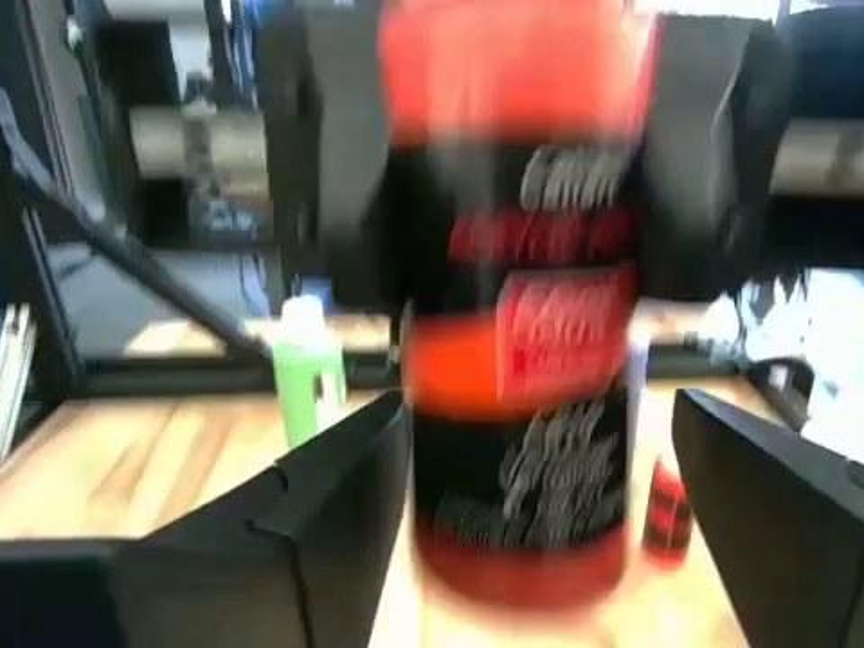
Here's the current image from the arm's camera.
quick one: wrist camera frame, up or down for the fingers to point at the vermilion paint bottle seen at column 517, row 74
up

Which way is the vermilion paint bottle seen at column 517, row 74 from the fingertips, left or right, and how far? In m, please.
0.009 meters to the left

